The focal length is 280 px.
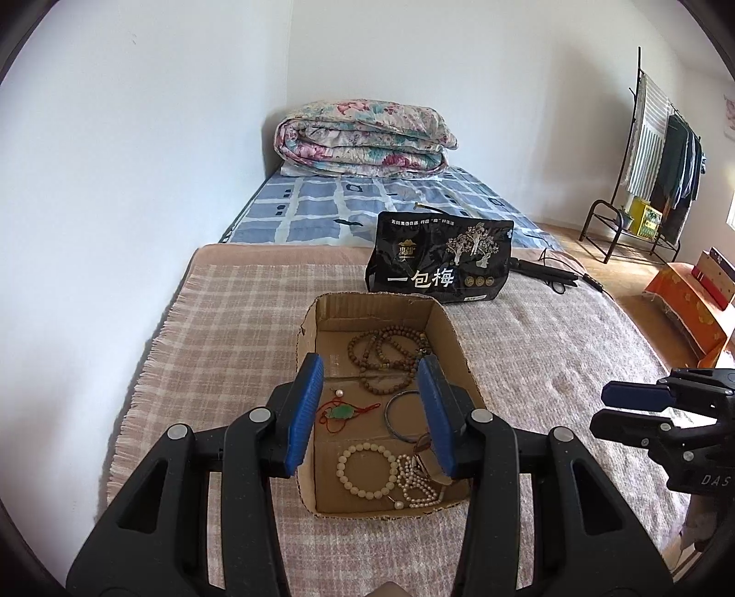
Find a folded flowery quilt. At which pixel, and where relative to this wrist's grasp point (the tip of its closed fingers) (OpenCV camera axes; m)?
(362, 140), offset (-0.026, -0.628, 0.888)

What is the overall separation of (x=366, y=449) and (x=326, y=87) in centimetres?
159.8

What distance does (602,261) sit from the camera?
1.490m

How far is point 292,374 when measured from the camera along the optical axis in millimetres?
328

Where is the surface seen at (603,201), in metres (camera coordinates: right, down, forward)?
(1.665, -0.628, 1.421)

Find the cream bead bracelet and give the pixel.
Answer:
[368,470]

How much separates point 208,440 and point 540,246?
0.906 meters

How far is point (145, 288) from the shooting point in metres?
0.329

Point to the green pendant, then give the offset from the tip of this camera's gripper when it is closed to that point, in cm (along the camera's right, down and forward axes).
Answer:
(340,412), offset (-3.0, 9.9, 15.7)

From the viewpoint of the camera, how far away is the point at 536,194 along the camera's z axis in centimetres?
173.2

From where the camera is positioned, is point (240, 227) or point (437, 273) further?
point (240, 227)

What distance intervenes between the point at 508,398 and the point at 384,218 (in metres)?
0.294

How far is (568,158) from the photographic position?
1.547 metres

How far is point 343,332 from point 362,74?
4.798 feet

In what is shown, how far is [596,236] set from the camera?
1.807 metres

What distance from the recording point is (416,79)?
1.241 m

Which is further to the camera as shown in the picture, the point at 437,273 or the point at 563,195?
the point at 563,195

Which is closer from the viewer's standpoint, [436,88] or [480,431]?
[480,431]

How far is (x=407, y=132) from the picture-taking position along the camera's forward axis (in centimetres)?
98.7

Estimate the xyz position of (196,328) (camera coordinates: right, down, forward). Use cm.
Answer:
(-25.8, 5.7, 36.5)
